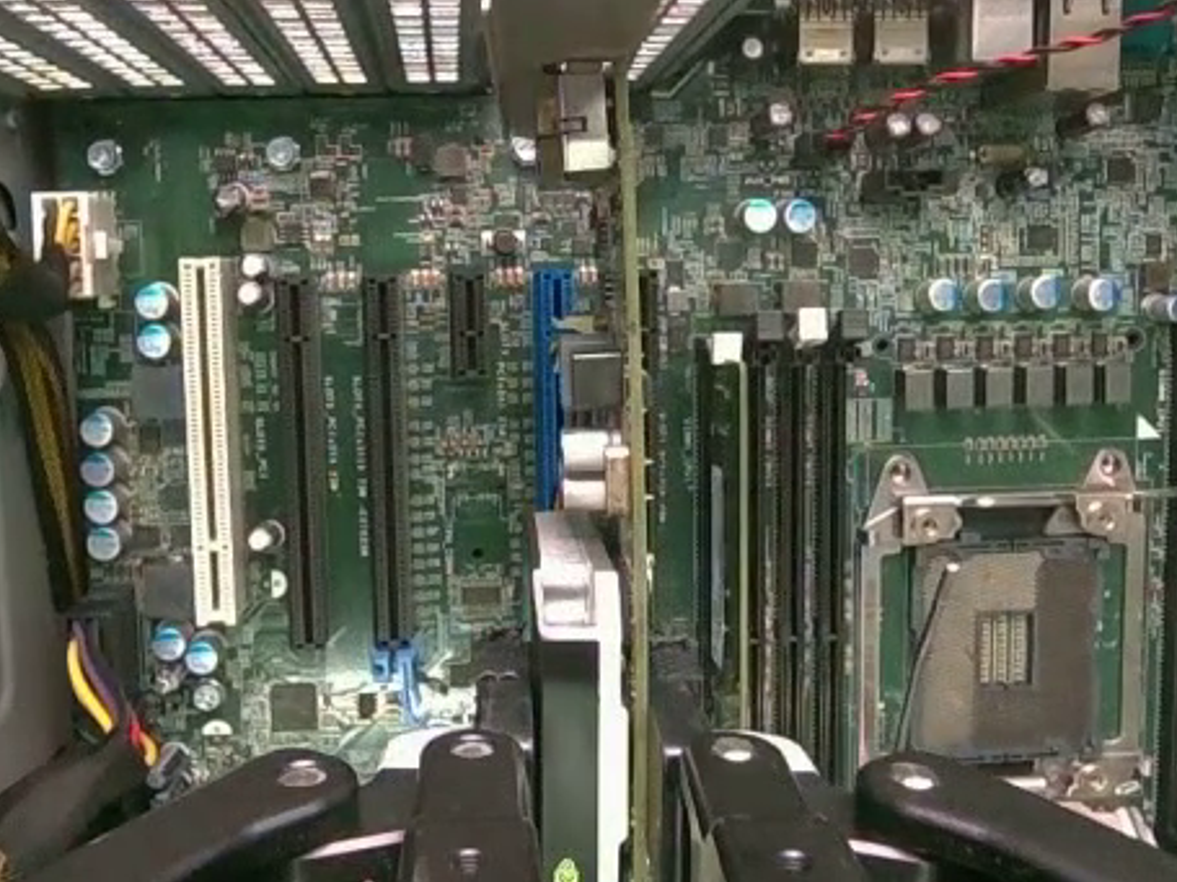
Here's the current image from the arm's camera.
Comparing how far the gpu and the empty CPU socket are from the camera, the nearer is the gpu.
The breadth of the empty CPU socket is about 0.045 meters.
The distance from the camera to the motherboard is 0.246 meters.
